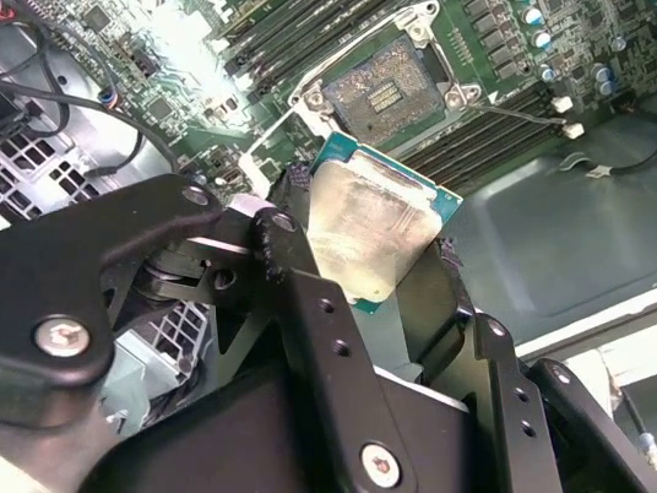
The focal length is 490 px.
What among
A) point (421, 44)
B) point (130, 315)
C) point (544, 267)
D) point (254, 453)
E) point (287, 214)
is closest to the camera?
point (254, 453)

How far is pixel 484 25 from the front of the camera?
0.896 ft

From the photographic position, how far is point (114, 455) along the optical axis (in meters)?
0.056

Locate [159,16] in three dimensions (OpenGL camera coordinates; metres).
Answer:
(-0.096, 0.131, -0.279)

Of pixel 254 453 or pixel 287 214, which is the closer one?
pixel 254 453

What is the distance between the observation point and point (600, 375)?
40.8 centimetres

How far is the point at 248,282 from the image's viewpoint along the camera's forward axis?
0.108 metres

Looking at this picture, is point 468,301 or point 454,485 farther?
point 468,301

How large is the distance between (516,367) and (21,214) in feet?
0.953

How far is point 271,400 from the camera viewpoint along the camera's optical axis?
0.071 meters

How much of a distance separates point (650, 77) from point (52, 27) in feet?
1.163

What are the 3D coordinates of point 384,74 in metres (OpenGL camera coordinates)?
(0.033, 0.102, -0.290)

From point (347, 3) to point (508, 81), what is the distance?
0.350 ft

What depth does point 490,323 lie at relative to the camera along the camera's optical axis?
0.120 m

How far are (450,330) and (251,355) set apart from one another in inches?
2.20

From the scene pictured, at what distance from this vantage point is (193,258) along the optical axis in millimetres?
102

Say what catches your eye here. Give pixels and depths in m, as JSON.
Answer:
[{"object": "cpu", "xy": [370, 226], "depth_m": 0.147}, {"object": "thin locking lever", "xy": [517, 113], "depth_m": 0.300}]

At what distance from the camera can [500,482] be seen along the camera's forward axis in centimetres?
7.0
